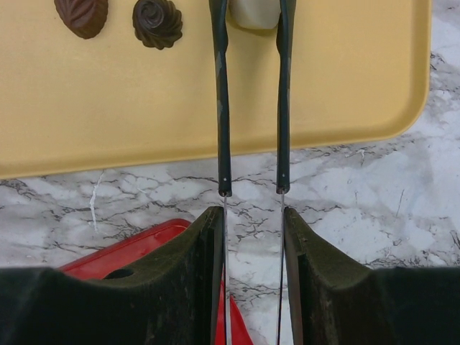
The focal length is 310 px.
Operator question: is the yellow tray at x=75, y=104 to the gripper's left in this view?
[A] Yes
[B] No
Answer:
[A] Yes
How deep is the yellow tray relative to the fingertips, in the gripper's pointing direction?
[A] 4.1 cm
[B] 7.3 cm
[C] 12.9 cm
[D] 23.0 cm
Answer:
[B] 7.3 cm
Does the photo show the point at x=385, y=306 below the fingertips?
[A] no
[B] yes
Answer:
[B] yes
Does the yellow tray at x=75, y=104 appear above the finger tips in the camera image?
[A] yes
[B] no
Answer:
[A] yes
